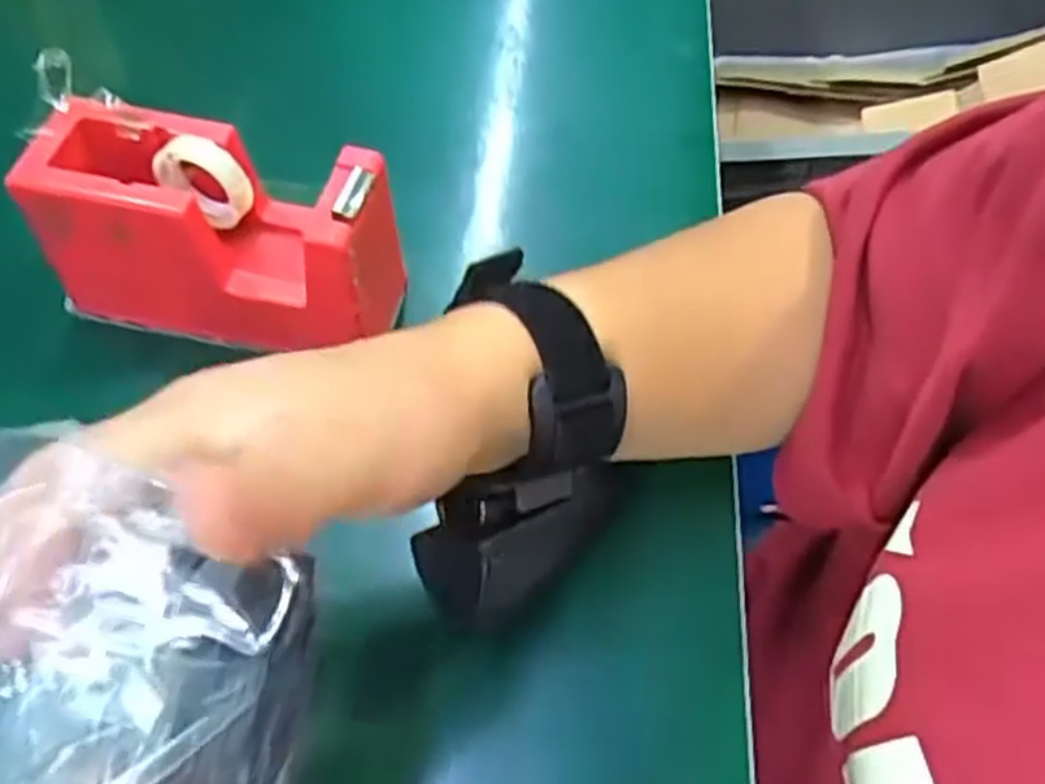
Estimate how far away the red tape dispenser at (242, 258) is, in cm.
36.4
